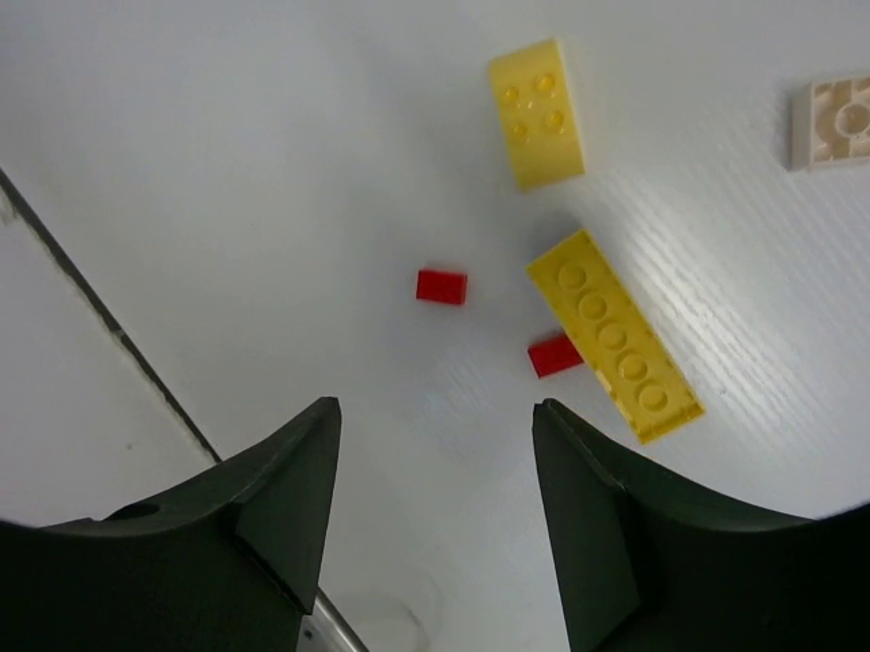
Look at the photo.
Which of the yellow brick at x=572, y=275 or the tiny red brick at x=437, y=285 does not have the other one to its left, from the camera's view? the tiny red brick
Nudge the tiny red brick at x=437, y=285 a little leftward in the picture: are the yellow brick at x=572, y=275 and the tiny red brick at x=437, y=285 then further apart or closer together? further apart
